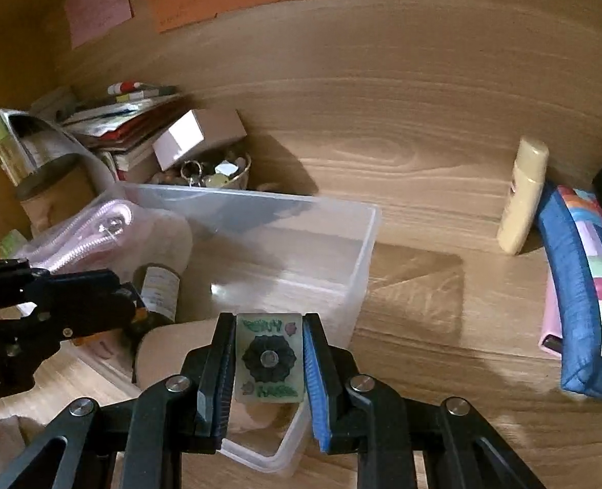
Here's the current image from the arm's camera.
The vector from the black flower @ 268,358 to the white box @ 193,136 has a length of 23 centimetres.
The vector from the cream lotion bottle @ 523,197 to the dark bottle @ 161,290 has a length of 29 centimetres.
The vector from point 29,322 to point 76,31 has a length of 45 centimetres.
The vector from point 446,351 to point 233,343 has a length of 15 centimetres.
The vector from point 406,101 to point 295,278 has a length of 19 centimetres.
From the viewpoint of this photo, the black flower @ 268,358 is 11 centimetres away.
